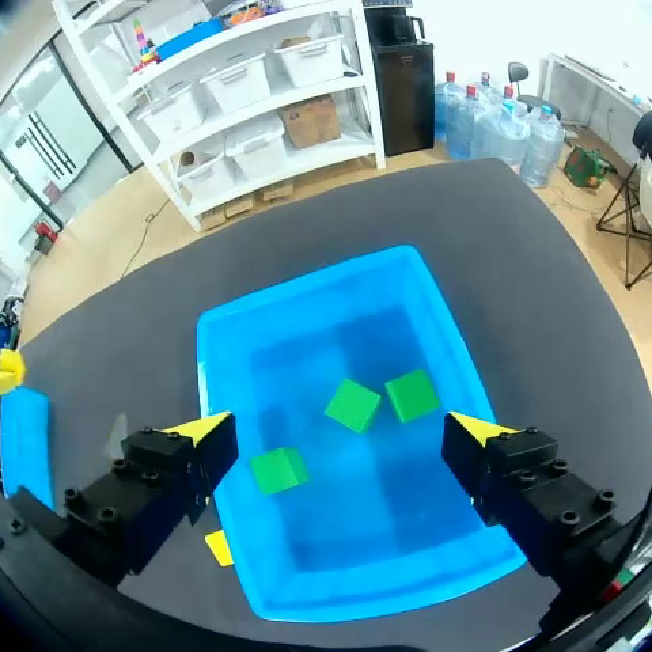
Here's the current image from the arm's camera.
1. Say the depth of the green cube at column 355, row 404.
About 7.5 in from the camera.
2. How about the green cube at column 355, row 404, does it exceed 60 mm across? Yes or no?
No.
